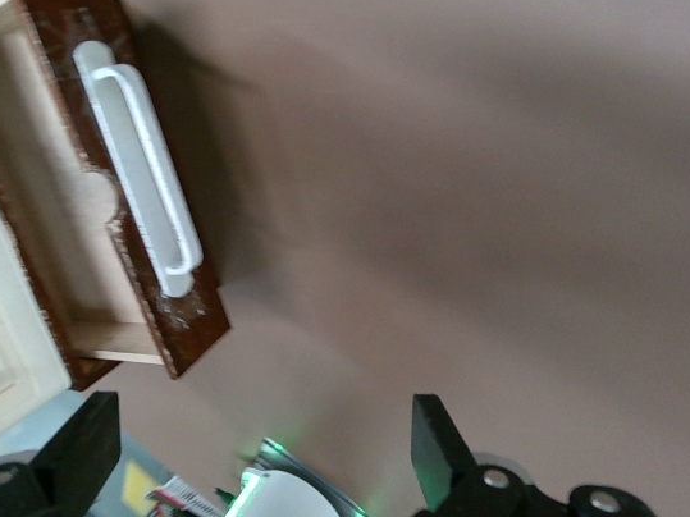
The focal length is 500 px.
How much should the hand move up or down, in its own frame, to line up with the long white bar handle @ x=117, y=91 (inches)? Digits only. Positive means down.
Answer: -4.3
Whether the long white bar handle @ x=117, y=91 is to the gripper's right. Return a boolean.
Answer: false
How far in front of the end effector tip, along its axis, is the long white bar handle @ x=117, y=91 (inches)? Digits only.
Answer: 9.0
